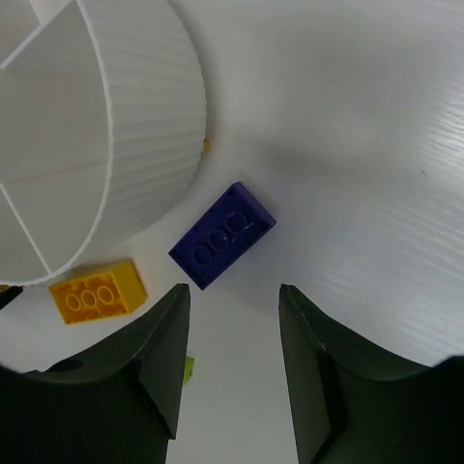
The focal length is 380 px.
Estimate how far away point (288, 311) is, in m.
0.121
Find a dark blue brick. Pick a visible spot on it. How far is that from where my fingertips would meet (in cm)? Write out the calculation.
Where the fingertips would meet: at (233, 292), depth ~ 14.9 cm
Dark blue brick: at (237, 221), depth ~ 21.4 cm
Forward = object depth - fingertip depth = 21.4 - 14.9 = 6.5 cm
Right of the fingertips ~ 0.1 cm
Down from the fingertips ~ -3.0 cm
Distance = sqrt(forward**2 + right**2 + down**2) = sqrt(6.5**2 + 0.1**2 + (-3.0)**2) = 7.2 cm
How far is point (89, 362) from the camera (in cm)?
7.3
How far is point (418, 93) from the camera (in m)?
0.170
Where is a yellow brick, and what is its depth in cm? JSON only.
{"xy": [110, 292], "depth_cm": 24.9}
